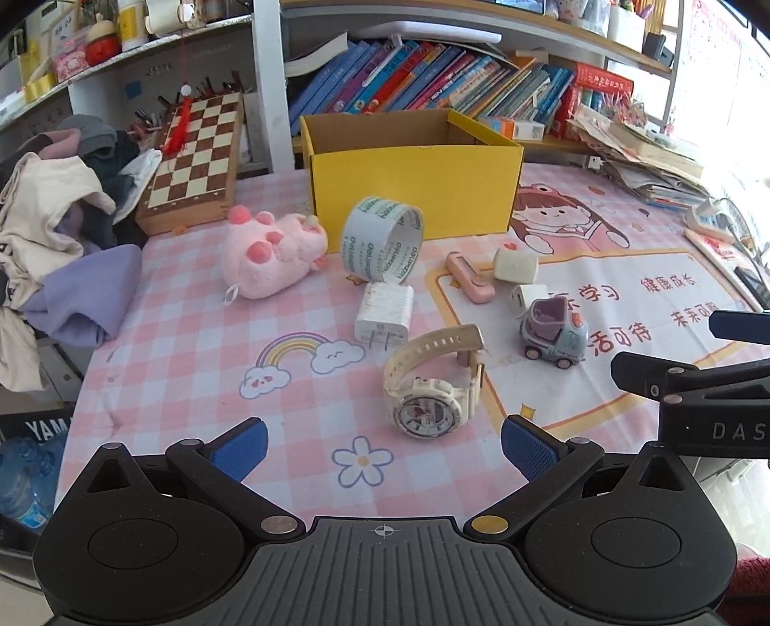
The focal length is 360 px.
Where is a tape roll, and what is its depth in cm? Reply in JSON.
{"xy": [383, 231], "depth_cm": 29.3}
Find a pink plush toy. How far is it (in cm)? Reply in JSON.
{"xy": [265, 255], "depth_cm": 28.7}
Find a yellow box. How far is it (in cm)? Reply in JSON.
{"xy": [439, 162], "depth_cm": 34.1}
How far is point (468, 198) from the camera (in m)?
0.383
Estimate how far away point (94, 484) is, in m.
0.063
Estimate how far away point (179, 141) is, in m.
0.448
